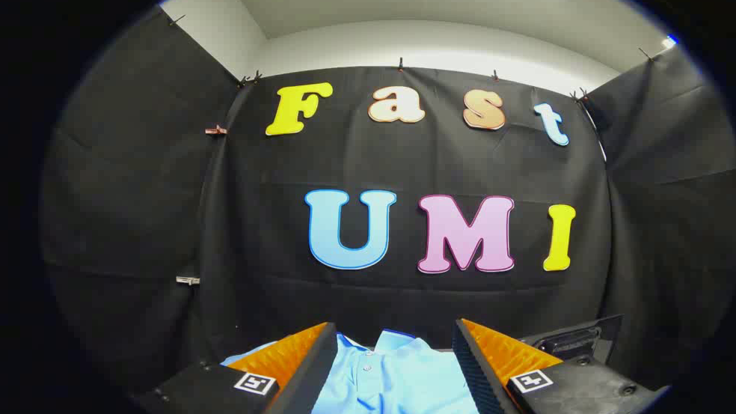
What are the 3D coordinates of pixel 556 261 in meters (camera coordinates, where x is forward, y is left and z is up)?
(0.787, -0.812, -0.270)

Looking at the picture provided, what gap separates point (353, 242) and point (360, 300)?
0.825 feet

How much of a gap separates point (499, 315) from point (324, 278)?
71.4 centimetres

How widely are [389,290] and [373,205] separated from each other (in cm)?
36.9

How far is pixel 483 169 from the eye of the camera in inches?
35.75

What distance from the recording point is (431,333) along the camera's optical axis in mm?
774

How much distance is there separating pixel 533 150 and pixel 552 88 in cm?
74.1

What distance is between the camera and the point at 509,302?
768mm

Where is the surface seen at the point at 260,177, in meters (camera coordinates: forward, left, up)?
(1.019, 0.494, 0.158)

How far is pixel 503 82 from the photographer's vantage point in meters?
1.038

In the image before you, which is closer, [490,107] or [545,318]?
[545,318]

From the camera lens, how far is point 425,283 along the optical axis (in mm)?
822

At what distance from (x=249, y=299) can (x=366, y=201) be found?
28.52 inches

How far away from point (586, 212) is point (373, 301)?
112.7 cm

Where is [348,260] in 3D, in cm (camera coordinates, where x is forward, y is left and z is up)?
(87.3, 7.4, -22.7)

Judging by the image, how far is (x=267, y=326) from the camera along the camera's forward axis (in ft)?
2.873

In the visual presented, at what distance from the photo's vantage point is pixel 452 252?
0.826m

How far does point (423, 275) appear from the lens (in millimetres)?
830

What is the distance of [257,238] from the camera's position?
3.138 feet
